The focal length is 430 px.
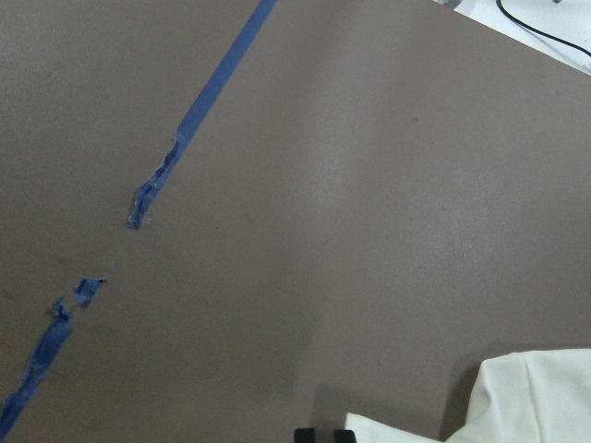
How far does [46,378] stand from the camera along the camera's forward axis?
179 mm

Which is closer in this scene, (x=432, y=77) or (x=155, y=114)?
(x=155, y=114)

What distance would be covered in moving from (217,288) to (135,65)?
14.1 centimetres

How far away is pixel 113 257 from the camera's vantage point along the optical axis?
0.668 feet

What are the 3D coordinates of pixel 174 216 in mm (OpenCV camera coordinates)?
(-61, -4, 218)

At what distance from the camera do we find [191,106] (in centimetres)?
24.5

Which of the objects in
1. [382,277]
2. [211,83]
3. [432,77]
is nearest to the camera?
[382,277]

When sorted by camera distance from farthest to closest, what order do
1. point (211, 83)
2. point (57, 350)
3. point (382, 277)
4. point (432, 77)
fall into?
point (432, 77) > point (211, 83) > point (382, 277) > point (57, 350)

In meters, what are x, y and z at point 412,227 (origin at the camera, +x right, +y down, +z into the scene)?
(0.066, 0.002, 0.245)

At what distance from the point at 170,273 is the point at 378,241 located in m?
0.111

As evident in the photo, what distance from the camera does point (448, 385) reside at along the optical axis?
0.703 ft

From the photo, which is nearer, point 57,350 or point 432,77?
point 57,350

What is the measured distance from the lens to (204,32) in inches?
10.55

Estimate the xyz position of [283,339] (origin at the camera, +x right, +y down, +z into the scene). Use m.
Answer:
(-0.006, 0.055, 0.206)

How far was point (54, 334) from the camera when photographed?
186 millimetres

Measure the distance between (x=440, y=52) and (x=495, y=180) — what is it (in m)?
0.104

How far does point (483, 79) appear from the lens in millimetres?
305

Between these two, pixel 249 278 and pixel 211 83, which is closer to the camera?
pixel 249 278

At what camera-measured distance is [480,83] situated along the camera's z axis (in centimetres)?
30.2

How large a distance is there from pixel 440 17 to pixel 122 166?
253 millimetres

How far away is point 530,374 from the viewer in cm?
22.4

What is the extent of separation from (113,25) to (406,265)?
0.728ft

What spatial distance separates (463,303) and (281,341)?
4.05 inches
